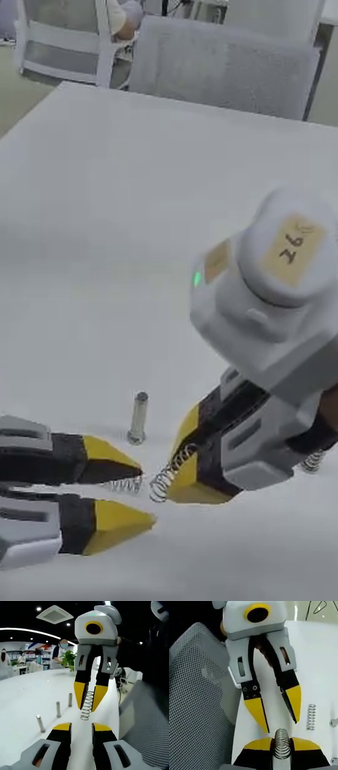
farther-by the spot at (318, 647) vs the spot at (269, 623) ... 17.3 cm
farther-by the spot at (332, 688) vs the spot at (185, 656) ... 3.9 cm
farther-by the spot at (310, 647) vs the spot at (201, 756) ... 11.4 cm
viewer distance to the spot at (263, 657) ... 32.2 cm
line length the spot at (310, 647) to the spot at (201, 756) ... 38.4 cm
